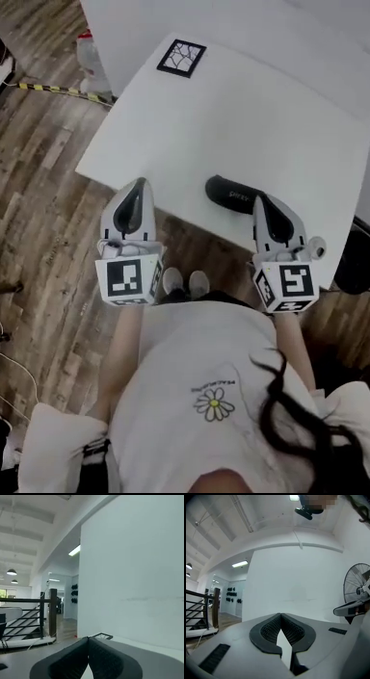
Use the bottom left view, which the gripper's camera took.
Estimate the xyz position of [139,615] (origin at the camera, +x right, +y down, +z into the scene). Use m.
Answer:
(0.307, 0.180, 0.545)

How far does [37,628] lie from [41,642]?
1.148 metres

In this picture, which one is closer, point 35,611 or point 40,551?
point 35,611

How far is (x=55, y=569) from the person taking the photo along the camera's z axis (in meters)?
4.320

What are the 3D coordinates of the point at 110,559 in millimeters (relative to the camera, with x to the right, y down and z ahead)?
(162, -242, 786)

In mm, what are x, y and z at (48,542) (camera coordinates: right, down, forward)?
(-1286, -1371, 2513)

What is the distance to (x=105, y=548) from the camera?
0.846m

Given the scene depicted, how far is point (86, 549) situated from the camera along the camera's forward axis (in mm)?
1073

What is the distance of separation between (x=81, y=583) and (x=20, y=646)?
6.075ft

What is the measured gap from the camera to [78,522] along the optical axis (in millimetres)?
1218

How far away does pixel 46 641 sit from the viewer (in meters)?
1.721

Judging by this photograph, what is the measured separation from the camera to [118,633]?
0.635 metres

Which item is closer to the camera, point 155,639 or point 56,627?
point 155,639

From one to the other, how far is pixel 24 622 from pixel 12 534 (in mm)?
3227

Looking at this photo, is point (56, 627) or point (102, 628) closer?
point (102, 628)

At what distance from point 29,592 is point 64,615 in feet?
7.819

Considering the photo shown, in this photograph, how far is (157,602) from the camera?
0.474 metres

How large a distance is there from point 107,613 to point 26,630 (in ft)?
9.477

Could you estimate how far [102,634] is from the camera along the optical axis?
0.647 metres

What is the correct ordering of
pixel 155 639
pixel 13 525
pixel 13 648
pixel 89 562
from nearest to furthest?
1. pixel 155 639
2. pixel 89 562
3. pixel 13 648
4. pixel 13 525

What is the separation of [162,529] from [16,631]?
3.594m

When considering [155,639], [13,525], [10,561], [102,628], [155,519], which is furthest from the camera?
[10,561]

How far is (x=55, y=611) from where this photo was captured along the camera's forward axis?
1976mm
